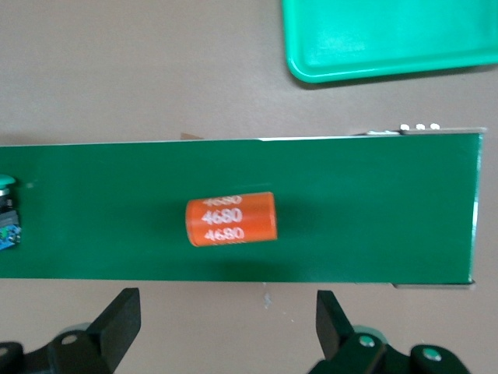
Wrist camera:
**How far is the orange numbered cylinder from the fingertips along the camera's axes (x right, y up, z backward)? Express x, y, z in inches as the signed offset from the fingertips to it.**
(0.1, 1.4, -3.0)

